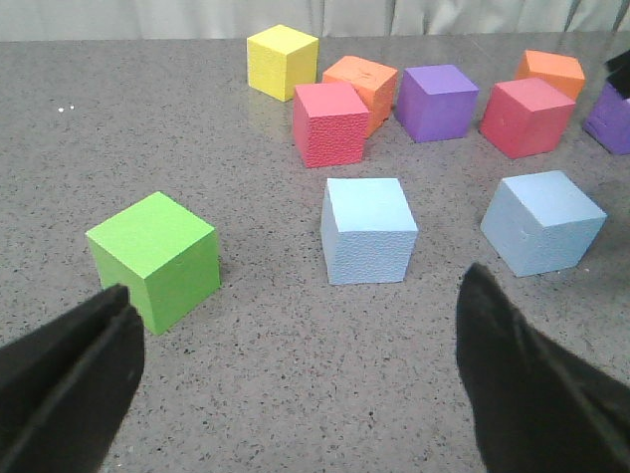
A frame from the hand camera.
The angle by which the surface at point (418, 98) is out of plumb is 0°.
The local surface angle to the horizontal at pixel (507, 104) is 88°.
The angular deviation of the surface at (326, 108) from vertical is 88°.
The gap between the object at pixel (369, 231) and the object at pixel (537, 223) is 8.5 cm.
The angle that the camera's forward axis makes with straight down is 45°.
